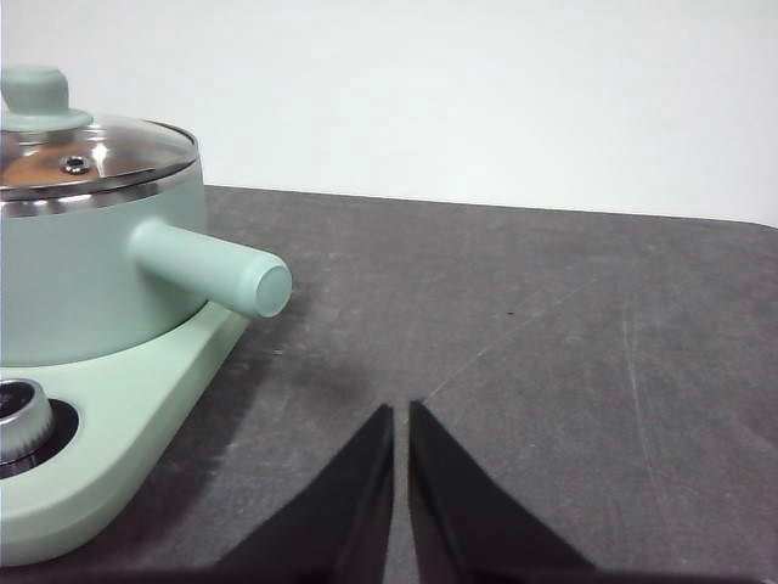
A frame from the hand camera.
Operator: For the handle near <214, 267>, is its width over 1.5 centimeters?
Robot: Yes.
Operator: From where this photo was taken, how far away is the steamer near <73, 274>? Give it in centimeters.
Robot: Around 26.5 centimeters.
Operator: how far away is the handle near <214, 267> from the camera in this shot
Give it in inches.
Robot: Around 9.9 inches.
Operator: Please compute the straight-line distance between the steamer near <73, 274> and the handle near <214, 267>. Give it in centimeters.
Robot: Around 7.4 centimeters.
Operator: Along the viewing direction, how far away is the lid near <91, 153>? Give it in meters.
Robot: Around 0.275 meters.
